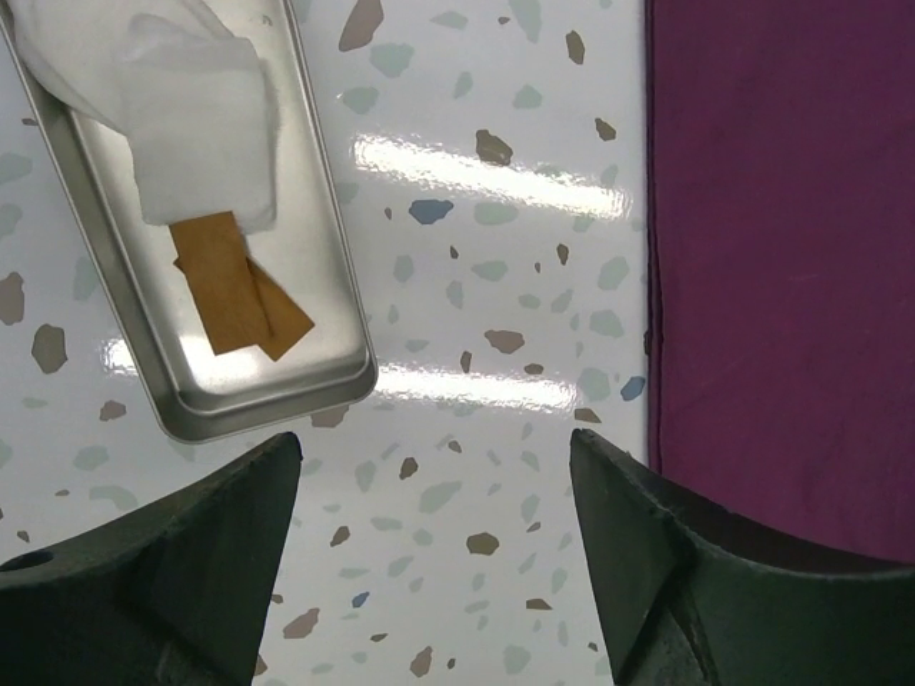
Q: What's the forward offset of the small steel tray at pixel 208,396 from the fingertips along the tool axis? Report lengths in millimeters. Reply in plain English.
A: Along where the gripper points, the separation between its tips and the small steel tray at pixel 208,396 is 67 mm.
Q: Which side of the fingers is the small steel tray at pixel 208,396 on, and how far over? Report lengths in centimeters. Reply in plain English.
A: Relative to the jaws, the side-to-side position of the small steel tray at pixel 208,396 is 10.5 cm to the left.
